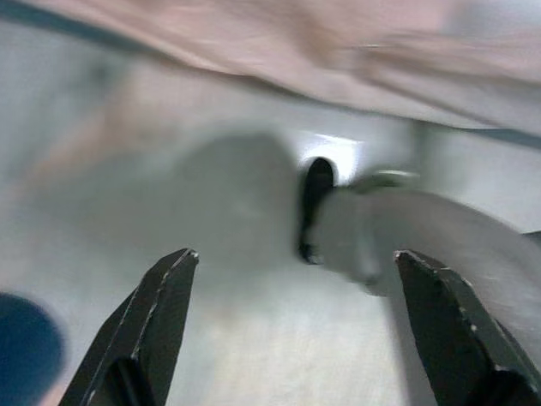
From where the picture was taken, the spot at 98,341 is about 7.2 centimeters away.
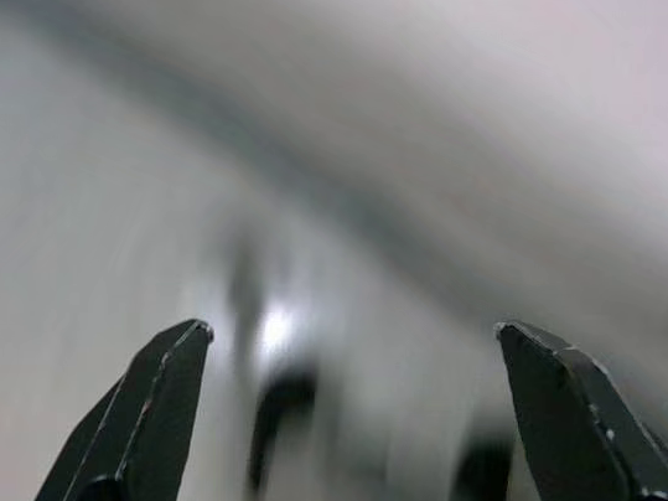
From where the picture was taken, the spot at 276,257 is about 57.9 centimeters away.
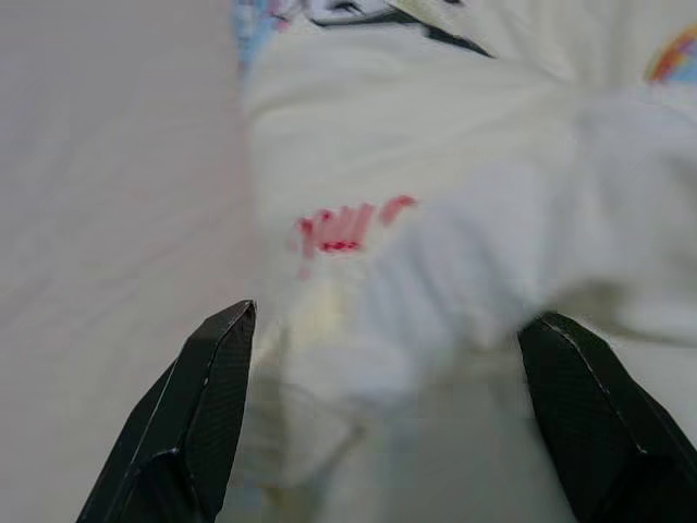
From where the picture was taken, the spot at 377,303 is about 10.1 centimeters away.
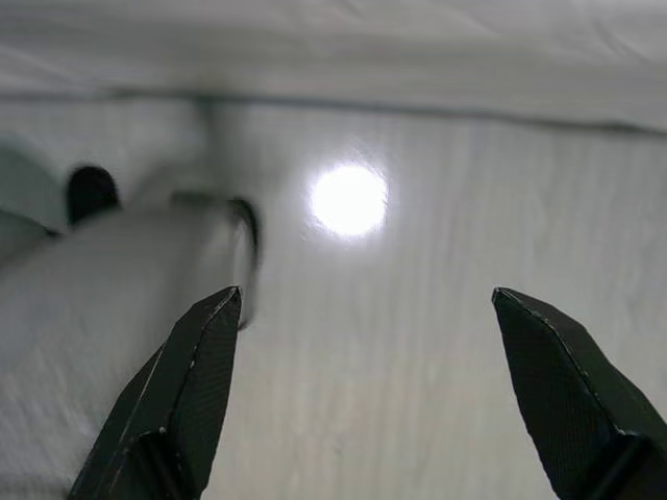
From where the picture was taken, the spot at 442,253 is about 61.8 centimeters away.
